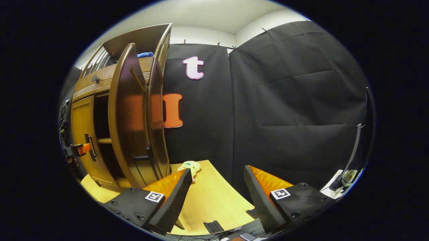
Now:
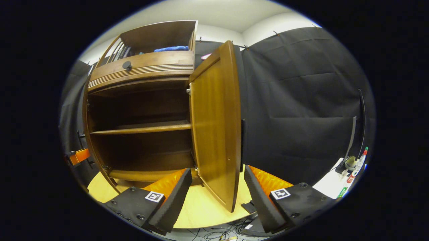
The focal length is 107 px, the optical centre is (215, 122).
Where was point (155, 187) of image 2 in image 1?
on the gripper
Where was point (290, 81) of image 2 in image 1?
[281, 83]
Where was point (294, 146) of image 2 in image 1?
[285, 158]
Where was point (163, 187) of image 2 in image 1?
on the gripper
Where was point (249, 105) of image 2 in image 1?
[236, 112]
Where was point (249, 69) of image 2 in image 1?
[237, 73]
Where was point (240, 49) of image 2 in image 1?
[228, 50]
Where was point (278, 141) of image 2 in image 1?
[267, 152]
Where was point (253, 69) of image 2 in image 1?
[241, 72]
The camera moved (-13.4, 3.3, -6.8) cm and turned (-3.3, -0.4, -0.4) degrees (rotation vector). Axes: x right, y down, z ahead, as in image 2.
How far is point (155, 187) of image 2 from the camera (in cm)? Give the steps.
Match in image 1: it moves with the camera, so can't triangulate
Depth ≈ 7.9 cm
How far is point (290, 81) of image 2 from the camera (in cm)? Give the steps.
Match in image 1: (281, 83)
Lens distortion: too large to triangulate
Depth ≈ 61.5 cm
